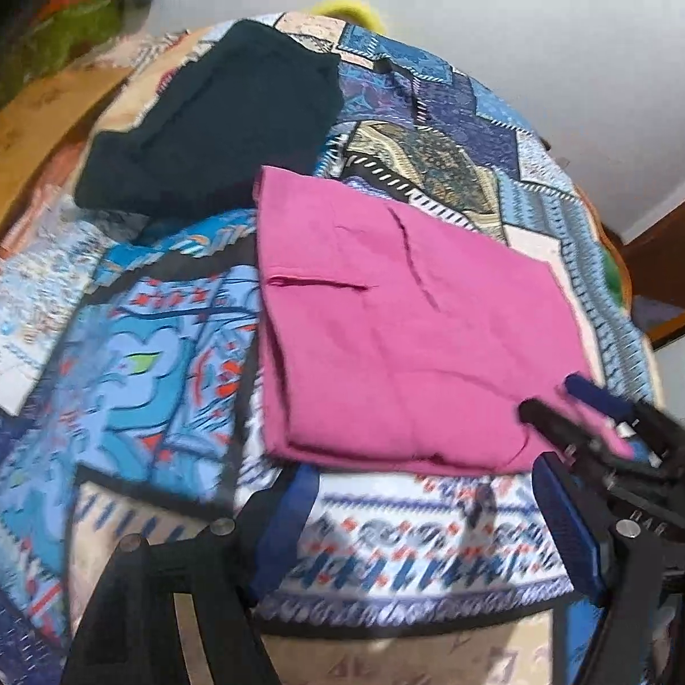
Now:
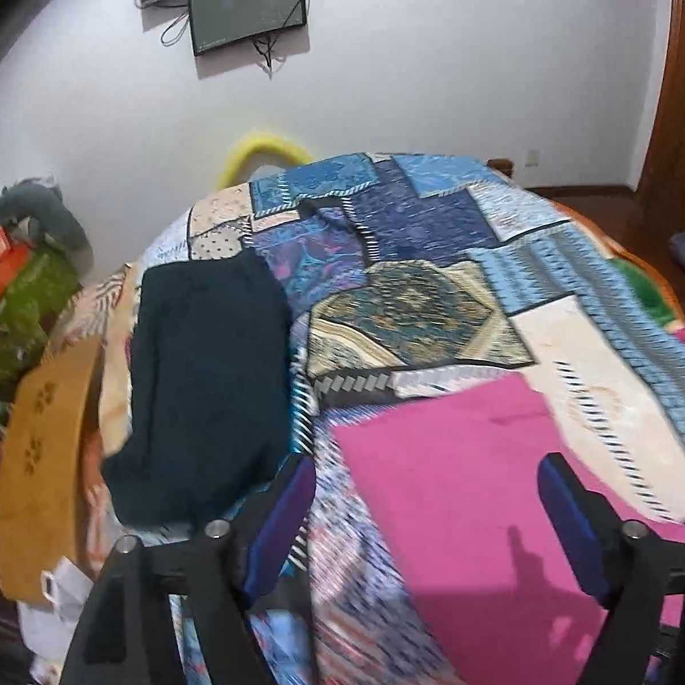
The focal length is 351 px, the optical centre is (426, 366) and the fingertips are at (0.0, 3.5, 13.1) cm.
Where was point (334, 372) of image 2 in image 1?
[370, 156]
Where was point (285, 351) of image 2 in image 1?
[325, 134]
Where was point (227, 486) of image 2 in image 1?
[223, 191]
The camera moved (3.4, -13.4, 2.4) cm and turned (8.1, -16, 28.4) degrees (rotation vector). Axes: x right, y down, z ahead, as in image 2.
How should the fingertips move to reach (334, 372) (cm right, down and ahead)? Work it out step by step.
In image 1: (370, 156)
Lens distortion: too large to triangulate
Estimated depth ≈ 30.6 cm
Right of the camera = (x − centre x) × depth / focal length = (334 − 426) × 30.6 / 351 = -8.0 cm
Down from the camera = (y − centre y) × depth / focal length = (372 − 366) × 30.6 / 351 = 0.5 cm
Offset = (right, down, depth) − fingertips = (-8.0, 0.5, 30.6) − (0.0, 3.5, 13.1) = (-8.0, -3.0, 17.5) cm
Is that point where the fingertips would close? no
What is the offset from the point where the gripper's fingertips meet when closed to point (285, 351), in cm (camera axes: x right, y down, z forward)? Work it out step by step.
In image 1: (325, 134)
Lens distortion: too large to triangulate
Estimated depth ≈ 33.1 cm
Right of the camera ≈ -14.1 cm
Down from the camera ≈ -1.5 cm
Offset = (right, down, depth) − fingertips = (-14.1, -1.5, 33.1) − (0.0, 3.5, 13.1) = (-14.1, -5.0, 20.0) cm
Is that point where the fingertips would close? no
